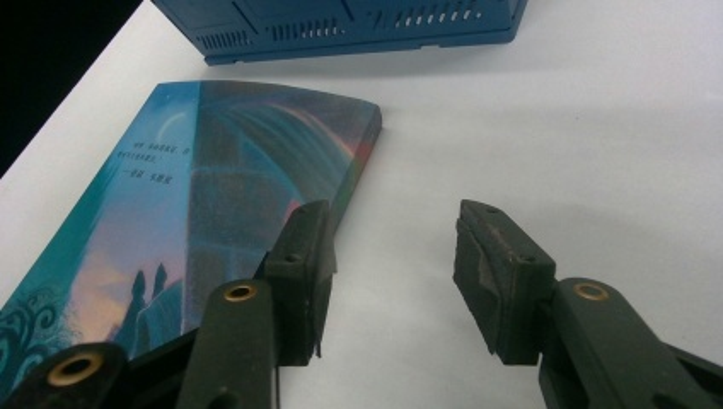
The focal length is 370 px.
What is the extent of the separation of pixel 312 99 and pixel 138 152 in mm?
111

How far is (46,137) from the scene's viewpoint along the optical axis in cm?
40.4

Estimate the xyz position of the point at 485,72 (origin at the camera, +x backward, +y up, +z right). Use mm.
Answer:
(-179, 65, 61)

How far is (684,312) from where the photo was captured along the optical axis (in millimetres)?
105

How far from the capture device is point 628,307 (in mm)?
63

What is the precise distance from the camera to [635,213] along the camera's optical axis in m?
0.123

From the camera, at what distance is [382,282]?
0.491ft

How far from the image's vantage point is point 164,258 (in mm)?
165

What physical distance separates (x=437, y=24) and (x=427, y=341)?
154 millimetres

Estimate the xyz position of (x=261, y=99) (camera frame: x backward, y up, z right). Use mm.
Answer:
(-195, 56, -52)

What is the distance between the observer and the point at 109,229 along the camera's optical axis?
0.190 metres

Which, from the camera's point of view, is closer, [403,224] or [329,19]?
[403,224]

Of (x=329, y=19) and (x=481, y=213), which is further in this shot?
(x=329, y=19)

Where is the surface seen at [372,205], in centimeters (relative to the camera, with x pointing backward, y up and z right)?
(-17.0, 0.0, 0.6)

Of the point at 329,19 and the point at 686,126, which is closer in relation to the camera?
the point at 686,126

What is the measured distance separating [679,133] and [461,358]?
0.109 m

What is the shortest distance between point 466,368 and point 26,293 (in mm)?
224

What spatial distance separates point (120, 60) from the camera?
0.423m

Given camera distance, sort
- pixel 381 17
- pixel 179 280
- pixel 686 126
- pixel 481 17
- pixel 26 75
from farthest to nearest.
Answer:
pixel 26 75
pixel 381 17
pixel 481 17
pixel 179 280
pixel 686 126

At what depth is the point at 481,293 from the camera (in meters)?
0.085

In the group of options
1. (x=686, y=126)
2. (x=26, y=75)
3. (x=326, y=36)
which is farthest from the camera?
(x=26, y=75)

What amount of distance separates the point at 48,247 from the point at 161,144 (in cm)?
8.6

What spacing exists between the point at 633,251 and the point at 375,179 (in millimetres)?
103
